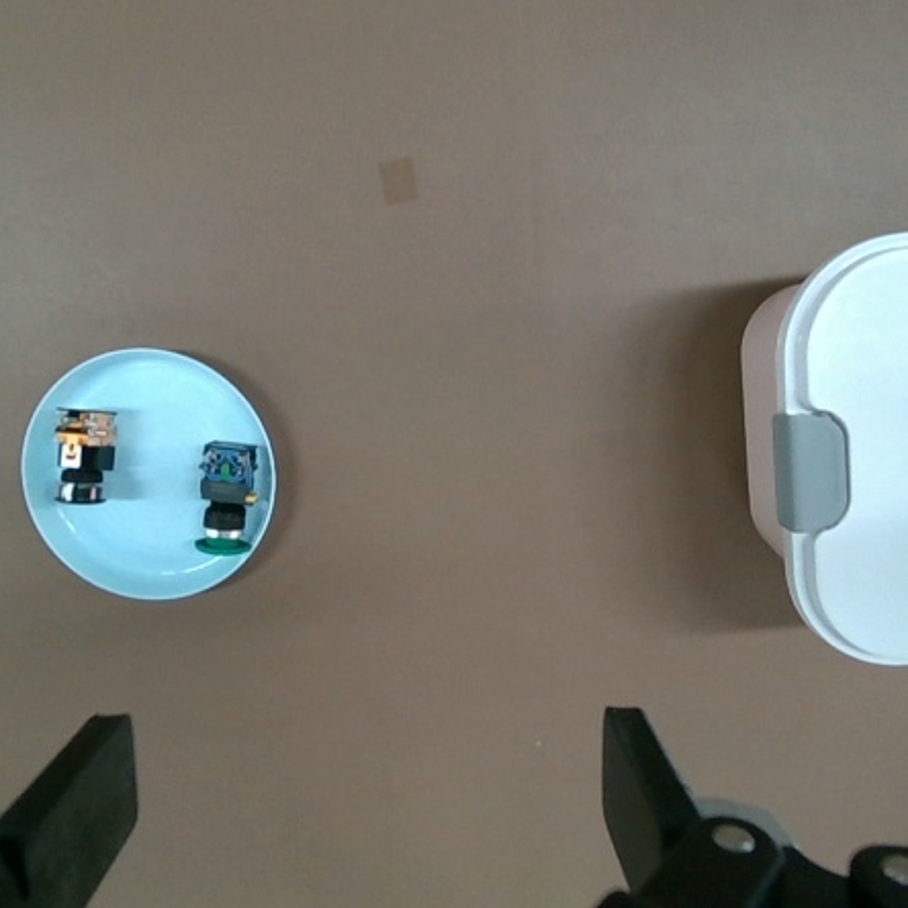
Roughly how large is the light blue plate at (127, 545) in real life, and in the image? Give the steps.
Actual size ≈ 18.4 cm
Opposite edges: (23, 473), (275, 473)
Apparent size = 275 - 23 = 252 px
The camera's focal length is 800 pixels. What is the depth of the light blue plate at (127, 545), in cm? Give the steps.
Distance = focal length × actual size / apparent size = 800 × 18.4 / 252 = 58.4 cm
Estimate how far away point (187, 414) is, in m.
0.577
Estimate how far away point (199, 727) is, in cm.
61.4
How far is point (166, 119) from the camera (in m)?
0.550
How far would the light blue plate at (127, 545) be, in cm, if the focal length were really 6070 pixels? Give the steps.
Distance = focal length × actual size / apparent size = 6070 × 18.4 / 252 = 443.2 cm
